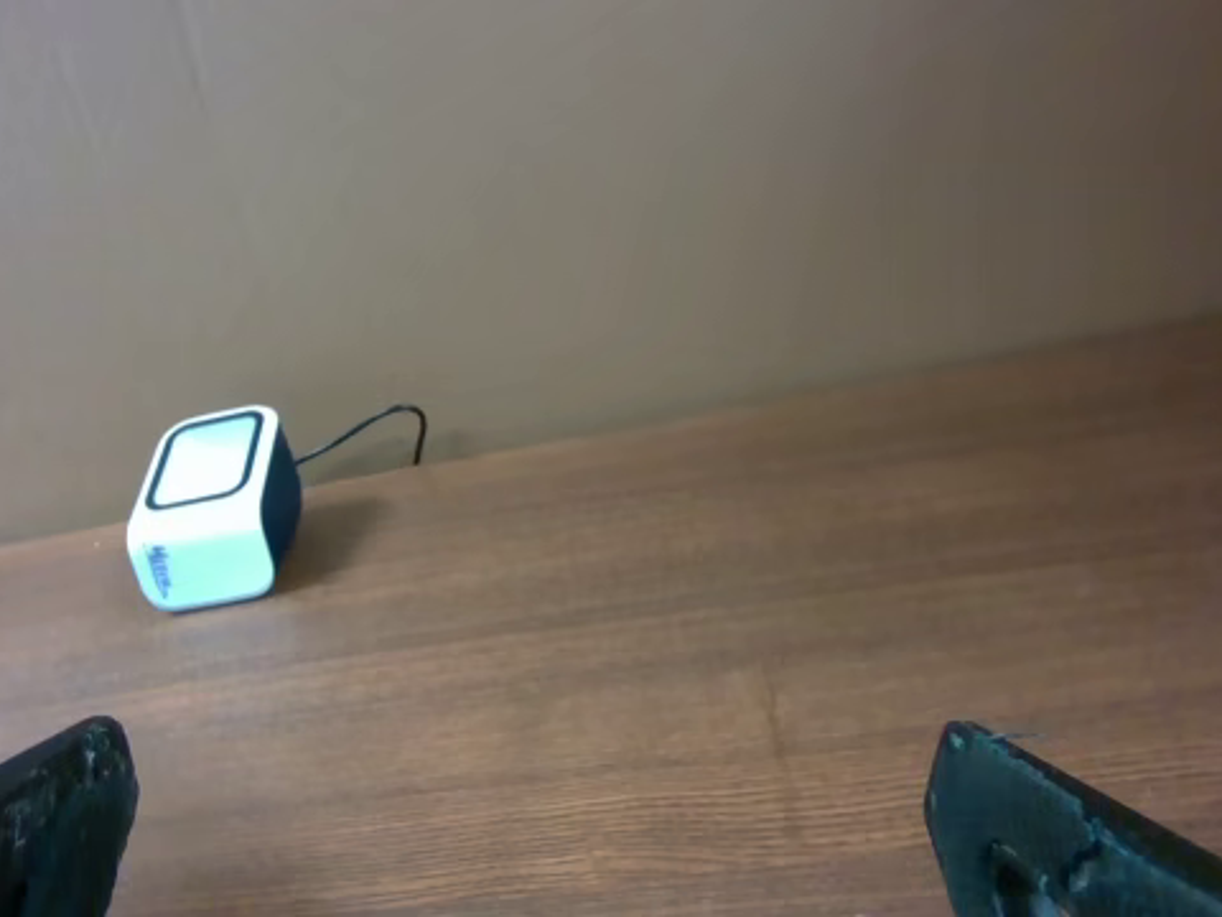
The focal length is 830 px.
Q1. How far should the jaws open to grab the white barcode scanner?
A1. 0.11 m

Q2. What depth would a depth sensor at the camera report for the white barcode scanner?
A2. 0.51 m

